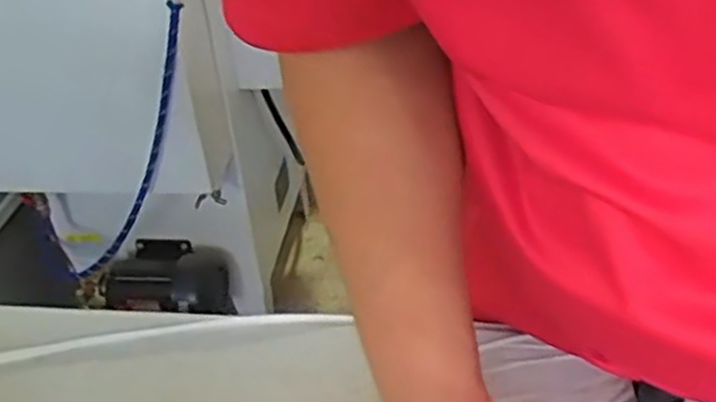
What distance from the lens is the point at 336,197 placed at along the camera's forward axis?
1.316 ft

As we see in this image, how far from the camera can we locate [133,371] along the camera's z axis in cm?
50.8

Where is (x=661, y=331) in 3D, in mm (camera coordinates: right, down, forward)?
(137, 59, 361)

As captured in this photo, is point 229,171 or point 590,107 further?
point 229,171

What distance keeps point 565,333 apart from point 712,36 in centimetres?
23.7

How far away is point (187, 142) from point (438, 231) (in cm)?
85.6

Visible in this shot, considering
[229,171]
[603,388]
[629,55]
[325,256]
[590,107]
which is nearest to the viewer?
[629,55]

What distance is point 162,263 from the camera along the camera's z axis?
138.3 centimetres

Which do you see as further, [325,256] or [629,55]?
[325,256]

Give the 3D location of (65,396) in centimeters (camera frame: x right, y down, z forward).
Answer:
(-17.5, 11.7, 49.3)

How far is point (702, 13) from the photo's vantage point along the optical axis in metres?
0.239

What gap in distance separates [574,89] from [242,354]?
0.963 ft

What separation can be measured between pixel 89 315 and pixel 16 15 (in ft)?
2.140

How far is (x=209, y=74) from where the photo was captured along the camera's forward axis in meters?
1.198

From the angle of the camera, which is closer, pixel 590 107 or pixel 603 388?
pixel 590 107

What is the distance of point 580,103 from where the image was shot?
0.306 meters

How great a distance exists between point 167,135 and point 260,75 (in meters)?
0.254

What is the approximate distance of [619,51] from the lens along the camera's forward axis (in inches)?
10.55

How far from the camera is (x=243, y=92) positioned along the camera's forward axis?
1327mm

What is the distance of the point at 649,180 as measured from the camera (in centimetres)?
31.4

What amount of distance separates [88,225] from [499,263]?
1.071 m

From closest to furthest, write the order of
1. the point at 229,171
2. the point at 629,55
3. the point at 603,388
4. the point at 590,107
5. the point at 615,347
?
the point at 629,55
the point at 590,107
the point at 615,347
the point at 603,388
the point at 229,171

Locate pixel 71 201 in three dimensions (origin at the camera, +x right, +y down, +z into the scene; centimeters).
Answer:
(-45.2, 0.1, 128.9)
